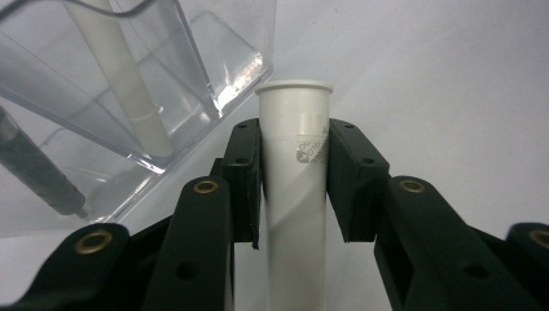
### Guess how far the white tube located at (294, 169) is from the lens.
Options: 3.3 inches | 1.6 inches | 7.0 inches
3.3 inches

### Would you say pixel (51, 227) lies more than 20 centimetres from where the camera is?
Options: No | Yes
No

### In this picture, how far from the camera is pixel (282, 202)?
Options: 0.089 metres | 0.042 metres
0.089 metres

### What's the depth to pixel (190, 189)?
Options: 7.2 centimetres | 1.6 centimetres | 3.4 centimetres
7.2 centimetres

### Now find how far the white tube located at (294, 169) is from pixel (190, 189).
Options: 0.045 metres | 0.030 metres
0.030 metres

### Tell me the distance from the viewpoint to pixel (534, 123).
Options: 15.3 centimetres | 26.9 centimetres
15.3 centimetres

